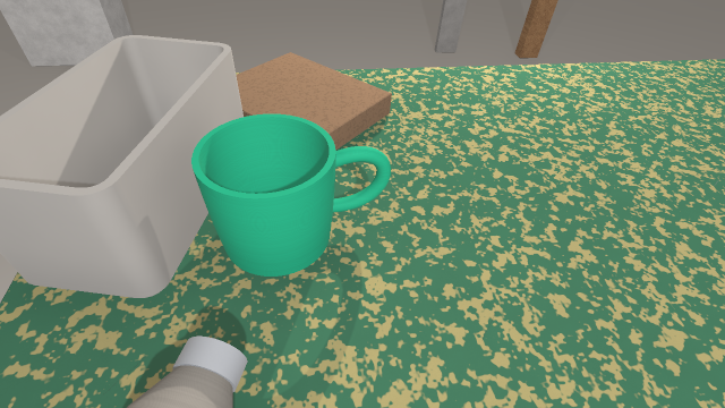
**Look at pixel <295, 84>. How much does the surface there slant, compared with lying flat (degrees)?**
0

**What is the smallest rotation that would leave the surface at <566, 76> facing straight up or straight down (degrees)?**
0

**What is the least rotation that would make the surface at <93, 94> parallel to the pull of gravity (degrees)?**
0

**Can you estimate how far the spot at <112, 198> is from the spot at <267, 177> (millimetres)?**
111

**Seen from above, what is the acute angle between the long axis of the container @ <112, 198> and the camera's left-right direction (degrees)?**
84

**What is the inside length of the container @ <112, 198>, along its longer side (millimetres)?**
166

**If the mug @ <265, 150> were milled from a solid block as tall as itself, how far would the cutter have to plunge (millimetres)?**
66

